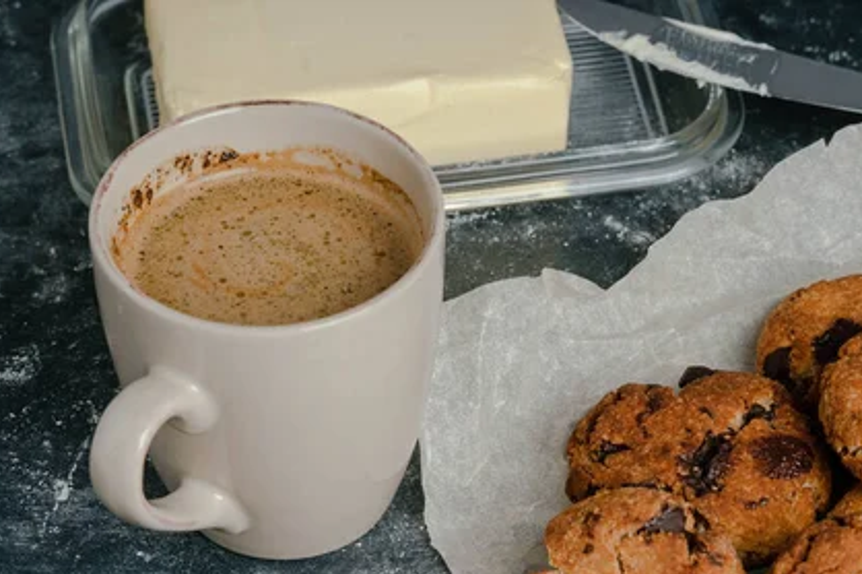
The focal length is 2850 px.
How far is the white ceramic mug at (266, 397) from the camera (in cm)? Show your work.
Edges: (275, 100), (275, 558)
Physical size ≈ 11.3 cm
Apparent size = 558 − 100 = 458 px
Depth = focal length × physical size ÷ apparent size = 2850 × 11.3 ÷ 458 = 70.3 cm
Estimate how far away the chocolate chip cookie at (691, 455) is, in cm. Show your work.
Edges: (566, 463), (830, 465)
Physical size ≈ 6.8 cm
Apparent size = √((830 − 566)² + (465 − 463)²) = 264 px
Depth = focal length × physical size ÷ apparent size = 2850 × 6.8 ÷ 264 = 73.4 cm
